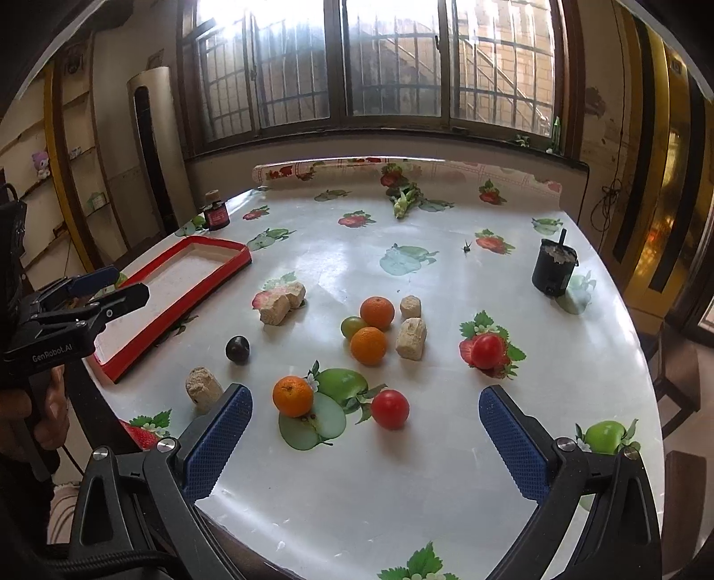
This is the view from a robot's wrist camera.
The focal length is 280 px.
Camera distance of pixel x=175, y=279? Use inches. 15.9
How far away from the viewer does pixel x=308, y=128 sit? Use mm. 1448
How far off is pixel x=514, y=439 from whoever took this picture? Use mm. 74
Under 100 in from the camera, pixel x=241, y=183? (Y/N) Y
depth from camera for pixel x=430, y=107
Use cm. 122.4
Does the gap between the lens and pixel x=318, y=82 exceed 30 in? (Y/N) Y
